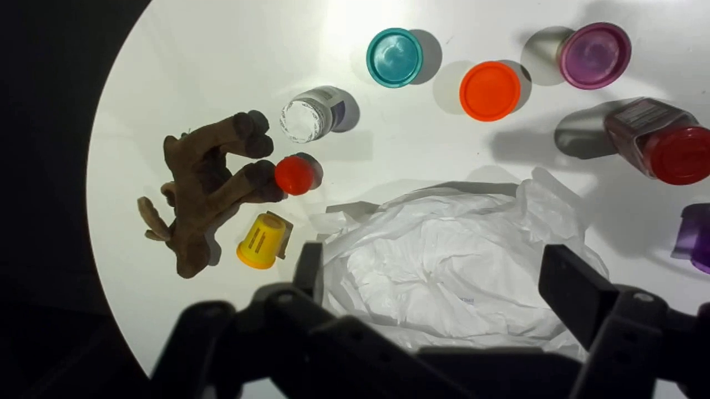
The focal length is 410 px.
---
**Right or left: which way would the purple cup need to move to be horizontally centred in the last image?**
left

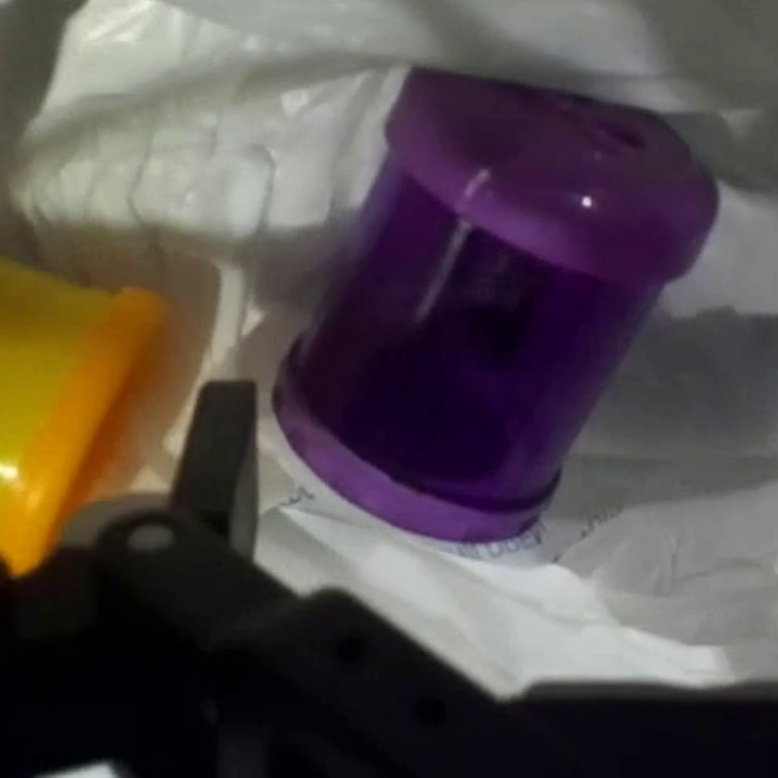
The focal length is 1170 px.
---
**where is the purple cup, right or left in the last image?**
right

